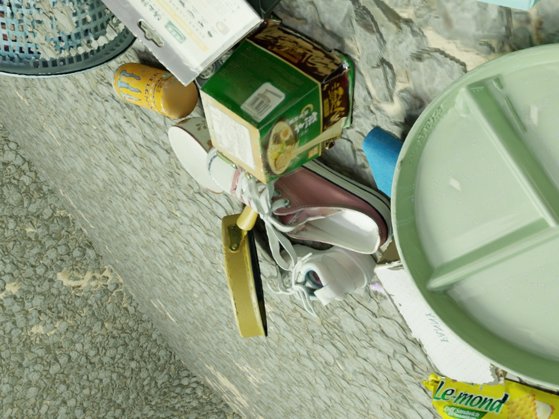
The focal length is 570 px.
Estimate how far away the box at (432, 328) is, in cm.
57.7
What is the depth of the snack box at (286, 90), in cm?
54.5
